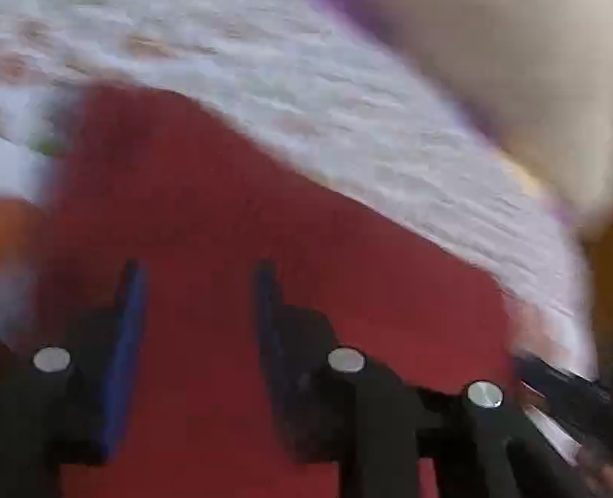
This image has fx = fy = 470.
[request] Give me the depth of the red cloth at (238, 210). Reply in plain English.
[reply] I'd say 20.7 centimeters.
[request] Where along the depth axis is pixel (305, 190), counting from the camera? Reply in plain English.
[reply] The camera is 24.6 centimeters from pixel (305, 190).
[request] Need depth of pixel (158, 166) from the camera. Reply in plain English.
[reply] Close to 17.7 centimeters.
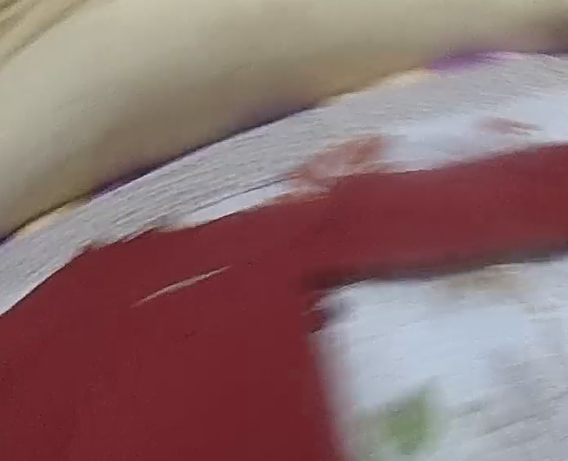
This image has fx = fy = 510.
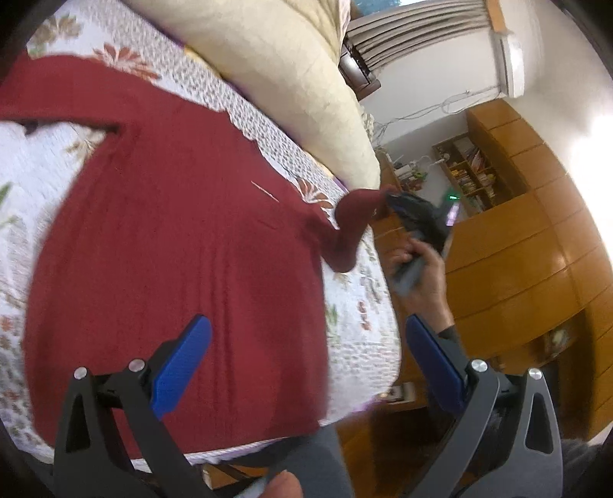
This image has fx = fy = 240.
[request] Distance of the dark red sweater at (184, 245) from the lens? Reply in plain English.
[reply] The camera is 25.6 centimeters from the dark red sweater at (184, 245).
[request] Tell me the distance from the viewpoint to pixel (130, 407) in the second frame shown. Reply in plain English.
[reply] 36.4 centimeters or so.
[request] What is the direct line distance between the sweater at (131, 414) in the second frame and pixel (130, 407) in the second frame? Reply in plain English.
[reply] Roughly 0.8 centimeters.
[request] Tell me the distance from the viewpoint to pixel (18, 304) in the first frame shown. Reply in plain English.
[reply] That's 12.7 centimeters.
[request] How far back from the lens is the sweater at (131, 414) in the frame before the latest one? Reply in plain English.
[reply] The sweater at (131, 414) in the frame before the latest one sits about 35.7 centimeters away.
